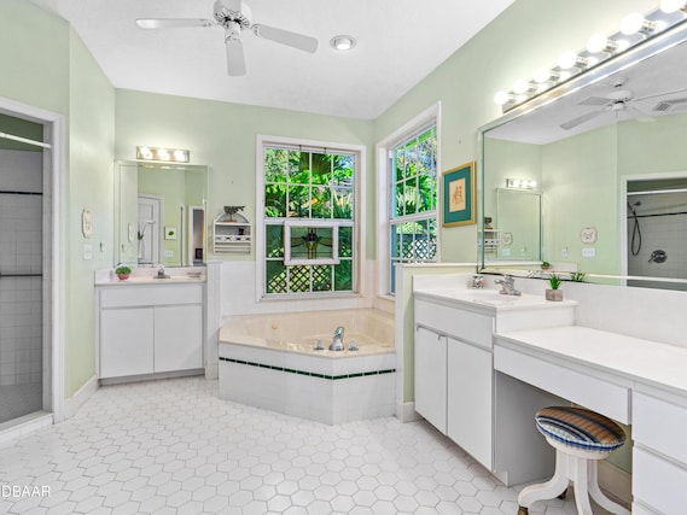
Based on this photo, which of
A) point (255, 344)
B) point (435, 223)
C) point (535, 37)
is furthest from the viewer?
point (435, 223)

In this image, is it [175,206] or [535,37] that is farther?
[175,206]

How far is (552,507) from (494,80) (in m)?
2.46

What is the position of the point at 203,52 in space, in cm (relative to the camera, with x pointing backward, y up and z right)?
(-275, 160, -109)

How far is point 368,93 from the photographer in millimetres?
3443

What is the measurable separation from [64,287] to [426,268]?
251cm

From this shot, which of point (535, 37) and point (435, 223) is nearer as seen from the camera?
point (535, 37)

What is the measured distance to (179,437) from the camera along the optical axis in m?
2.22

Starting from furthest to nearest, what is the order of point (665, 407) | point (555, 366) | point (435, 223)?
point (435, 223)
point (555, 366)
point (665, 407)

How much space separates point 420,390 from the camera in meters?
2.35

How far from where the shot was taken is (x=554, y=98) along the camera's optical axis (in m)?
1.92

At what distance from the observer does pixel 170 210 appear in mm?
3499

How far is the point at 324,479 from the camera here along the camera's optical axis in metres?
1.82

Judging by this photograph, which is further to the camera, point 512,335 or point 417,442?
point 417,442

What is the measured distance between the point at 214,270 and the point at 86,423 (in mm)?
1457

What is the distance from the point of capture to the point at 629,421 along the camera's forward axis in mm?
1154

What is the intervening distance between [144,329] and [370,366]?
2054mm

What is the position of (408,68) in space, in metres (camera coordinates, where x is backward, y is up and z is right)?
(-2.99, 1.59, 0.55)

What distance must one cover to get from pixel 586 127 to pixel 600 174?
26 cm

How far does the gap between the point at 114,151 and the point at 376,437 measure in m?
3.41

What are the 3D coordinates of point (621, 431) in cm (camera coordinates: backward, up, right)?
(-138, -67, 107)

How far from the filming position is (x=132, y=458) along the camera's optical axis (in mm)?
1980

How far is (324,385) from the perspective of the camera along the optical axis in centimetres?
242
